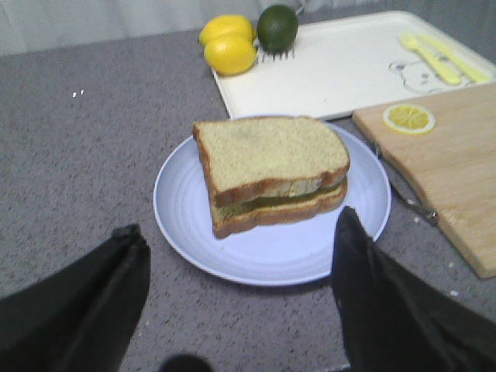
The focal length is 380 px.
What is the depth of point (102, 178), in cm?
43.3
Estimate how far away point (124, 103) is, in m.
0.543
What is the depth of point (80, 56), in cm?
66.4
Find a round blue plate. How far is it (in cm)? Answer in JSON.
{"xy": [182, 210], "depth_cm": 37.5}
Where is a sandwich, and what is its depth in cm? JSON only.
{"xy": [273, 173], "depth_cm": 33.3}
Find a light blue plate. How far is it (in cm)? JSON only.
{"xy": [187, 225], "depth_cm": 36.2}
